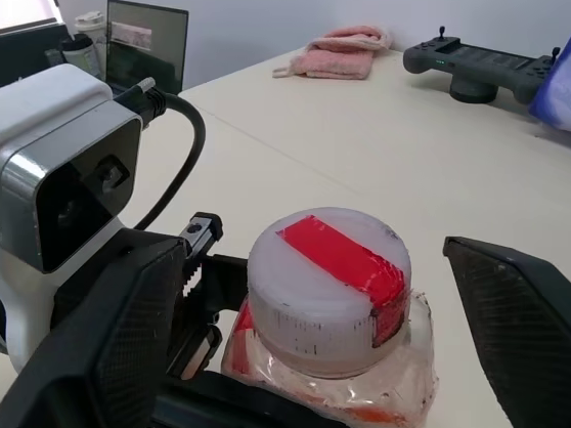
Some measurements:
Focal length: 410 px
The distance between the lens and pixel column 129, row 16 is 101.6 cm.
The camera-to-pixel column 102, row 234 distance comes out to 14.0 cm.
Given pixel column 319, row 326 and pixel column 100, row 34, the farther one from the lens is pixel column 100, row 34.
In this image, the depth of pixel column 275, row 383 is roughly 10.1 cm.
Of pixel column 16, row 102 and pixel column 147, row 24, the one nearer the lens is pixel column 16, row 102.
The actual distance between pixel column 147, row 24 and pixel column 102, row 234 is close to 100.3 cm.
